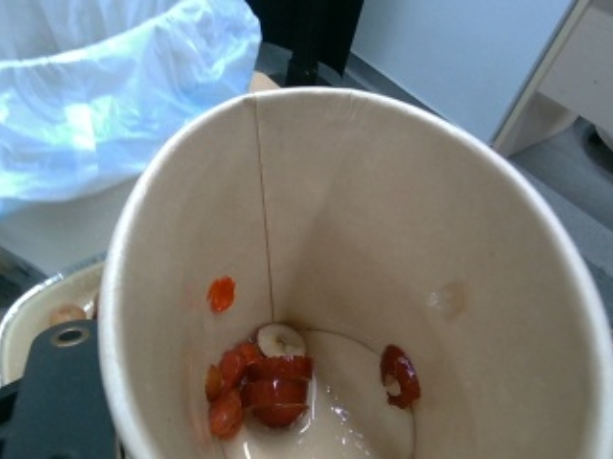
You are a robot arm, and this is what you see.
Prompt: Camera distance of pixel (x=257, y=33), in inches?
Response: 11.5

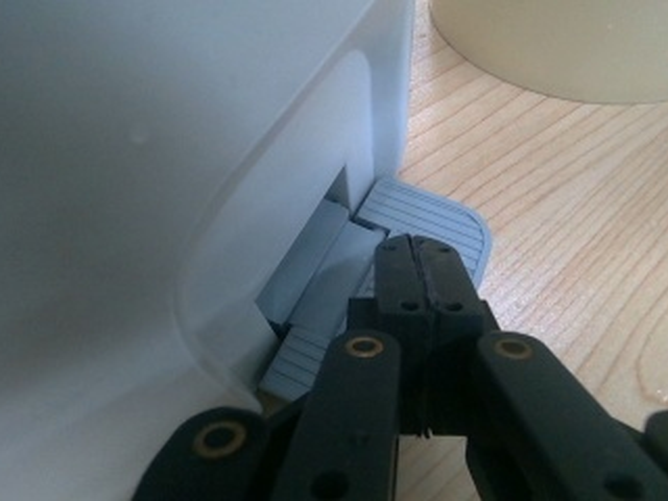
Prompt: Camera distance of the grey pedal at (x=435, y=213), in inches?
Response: 4.9

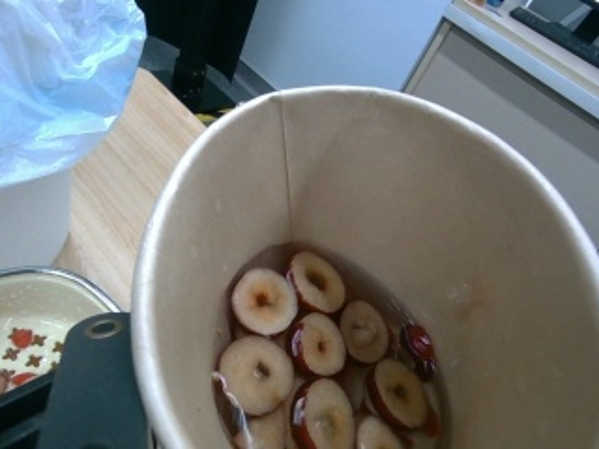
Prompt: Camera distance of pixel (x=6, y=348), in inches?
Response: 8.0

